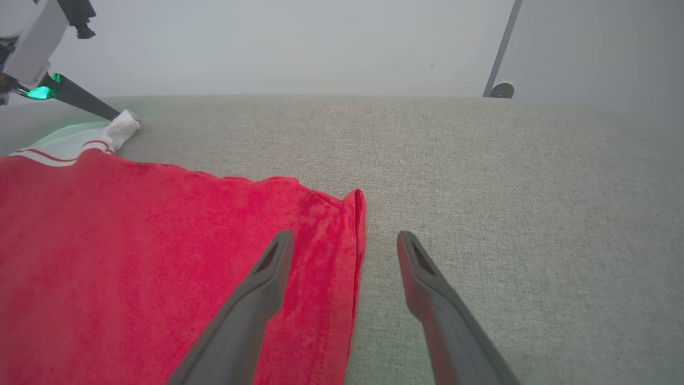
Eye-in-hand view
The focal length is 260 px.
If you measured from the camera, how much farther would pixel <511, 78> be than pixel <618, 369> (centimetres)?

It's 37.2 centimetres farther away.

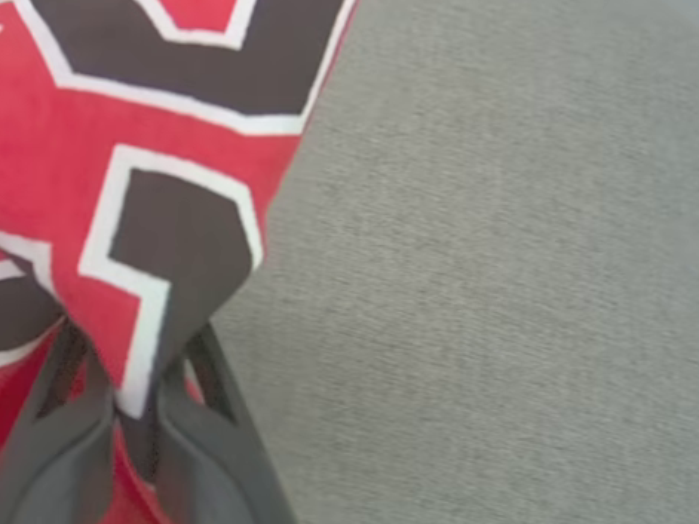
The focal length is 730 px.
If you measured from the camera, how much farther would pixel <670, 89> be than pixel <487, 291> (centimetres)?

It's 9.1 centimetres farther away.

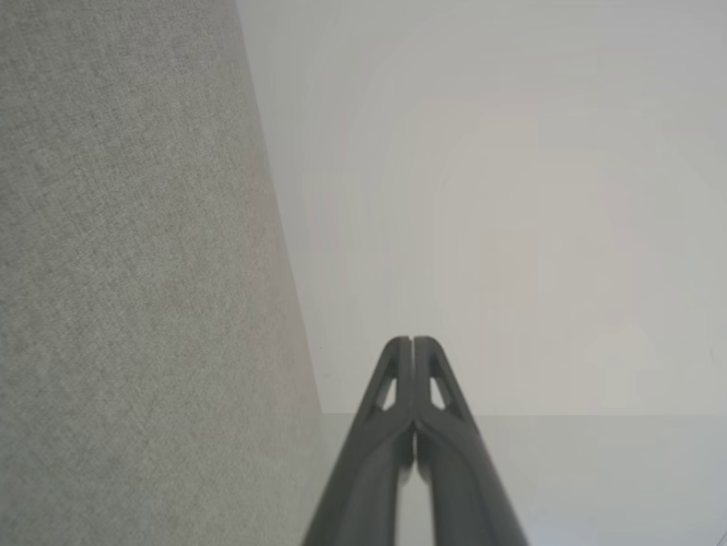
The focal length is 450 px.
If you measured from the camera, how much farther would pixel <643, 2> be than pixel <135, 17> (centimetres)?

It's 17.1 centimetres farther away.

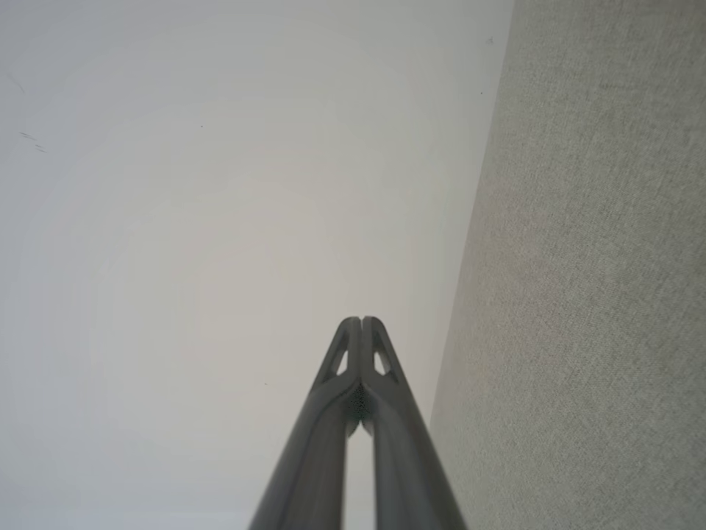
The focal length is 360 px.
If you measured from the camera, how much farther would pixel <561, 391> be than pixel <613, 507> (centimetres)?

It's 4.2 centimetres farther away.

